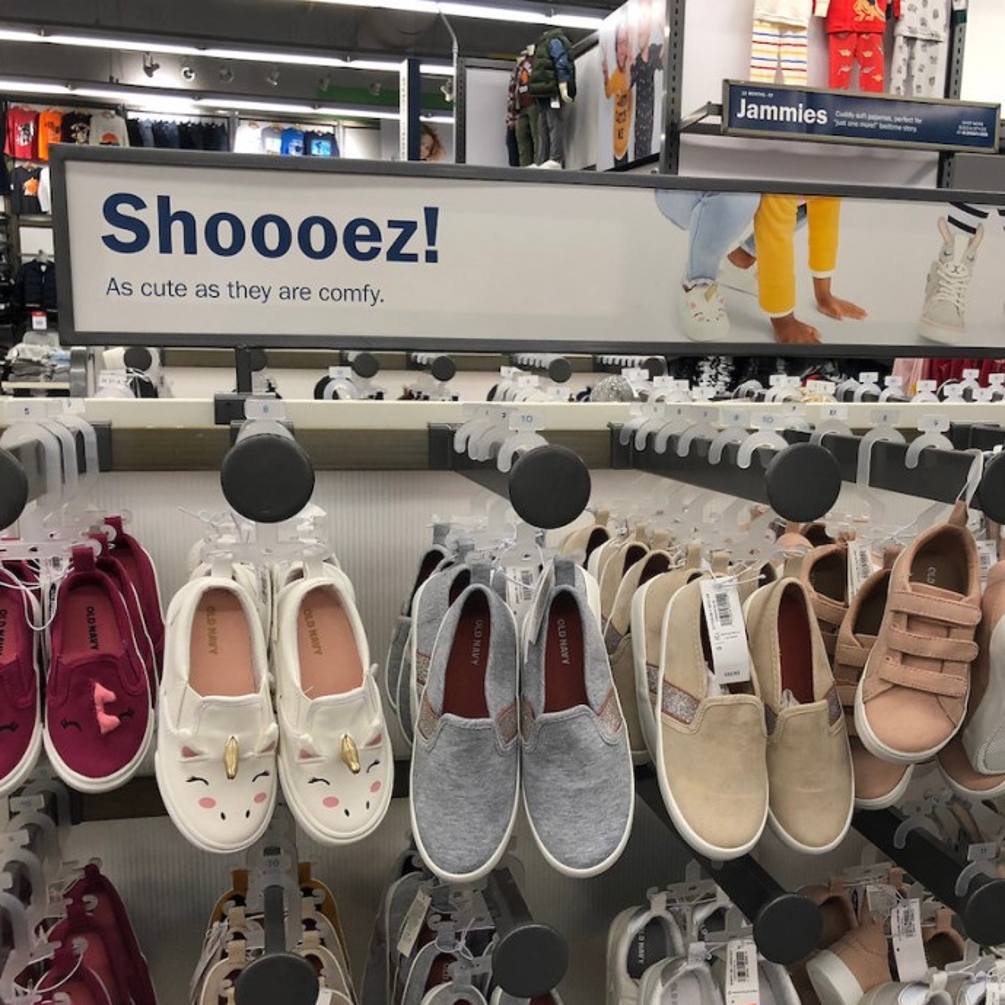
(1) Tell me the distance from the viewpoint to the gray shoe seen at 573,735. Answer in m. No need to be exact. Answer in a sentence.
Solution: That's 0.91m.
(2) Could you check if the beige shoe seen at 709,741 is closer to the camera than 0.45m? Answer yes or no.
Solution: no
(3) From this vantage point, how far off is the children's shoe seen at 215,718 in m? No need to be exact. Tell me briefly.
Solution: Maybe 0.85m.
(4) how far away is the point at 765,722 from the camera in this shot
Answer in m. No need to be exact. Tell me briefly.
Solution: About 0.94m from the camera.
